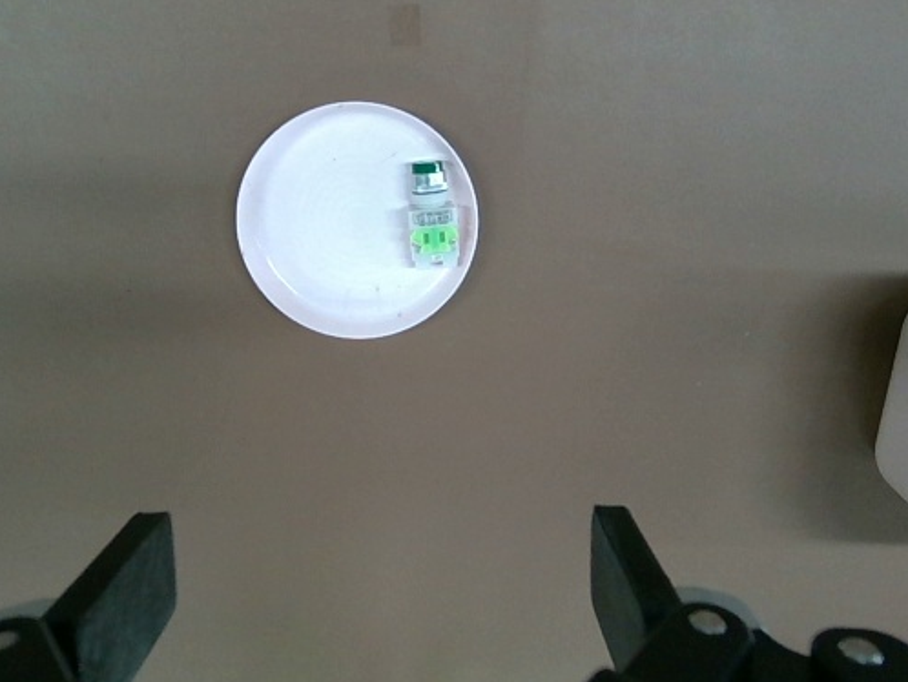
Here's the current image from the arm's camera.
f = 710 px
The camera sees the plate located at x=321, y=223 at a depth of 55.5 centimetres.
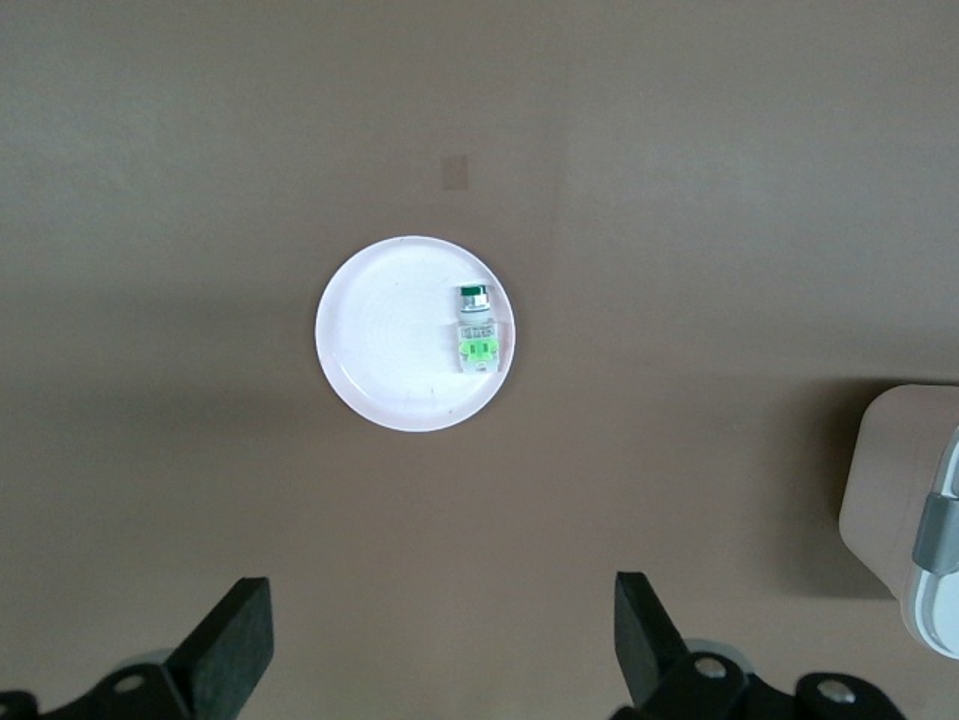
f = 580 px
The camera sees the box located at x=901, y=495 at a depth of 51.0 centimetres.
